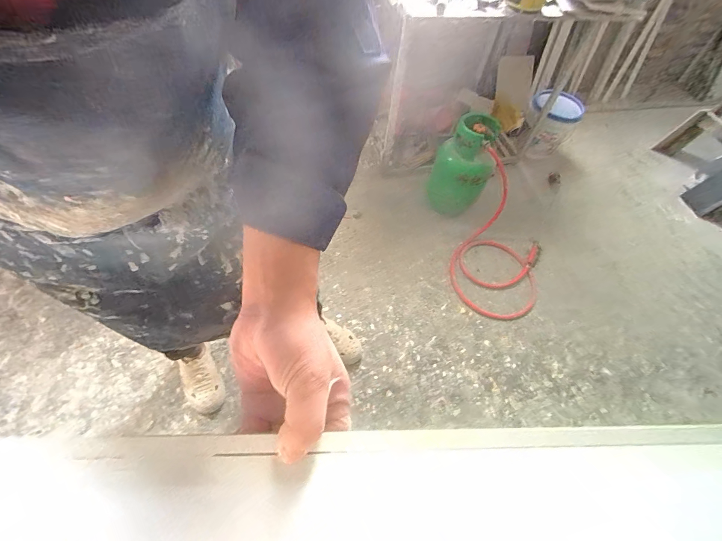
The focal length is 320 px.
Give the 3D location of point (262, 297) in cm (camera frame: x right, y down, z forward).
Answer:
(-7.5, 2.0, 24.7)

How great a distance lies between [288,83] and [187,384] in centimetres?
102.9

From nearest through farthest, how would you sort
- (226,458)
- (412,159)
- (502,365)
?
(226,458) → (502,365) → (412,159)

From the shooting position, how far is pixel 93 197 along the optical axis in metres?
0.266

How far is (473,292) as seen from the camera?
1302 millimetres

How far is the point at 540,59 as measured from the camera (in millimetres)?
2100

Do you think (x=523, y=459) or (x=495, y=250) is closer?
(x=523, y=459)

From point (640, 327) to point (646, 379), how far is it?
0.770ft

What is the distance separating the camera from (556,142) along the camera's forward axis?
1.648 metres

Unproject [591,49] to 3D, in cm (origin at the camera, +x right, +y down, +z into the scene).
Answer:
(149.8, -143.4, 209.9)

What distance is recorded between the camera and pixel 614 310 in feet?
4.447

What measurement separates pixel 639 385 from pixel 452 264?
0.745 m

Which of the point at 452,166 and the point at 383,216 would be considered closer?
the point at 452,166

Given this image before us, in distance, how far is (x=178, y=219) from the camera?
425 millimetres

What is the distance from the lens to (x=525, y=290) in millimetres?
1296

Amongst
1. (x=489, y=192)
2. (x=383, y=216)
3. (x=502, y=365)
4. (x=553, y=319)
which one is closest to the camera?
(x=502, y=365)

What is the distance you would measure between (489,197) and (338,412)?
1369 millimetres

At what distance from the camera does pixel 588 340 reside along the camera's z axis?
4.052ft

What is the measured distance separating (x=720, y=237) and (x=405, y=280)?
1.367 metres

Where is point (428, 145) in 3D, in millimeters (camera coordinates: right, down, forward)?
(393, -728, 1888)

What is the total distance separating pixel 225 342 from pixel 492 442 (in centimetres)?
109.2

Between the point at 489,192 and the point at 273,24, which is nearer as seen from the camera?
the point at 273,24

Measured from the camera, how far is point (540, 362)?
116.3cm
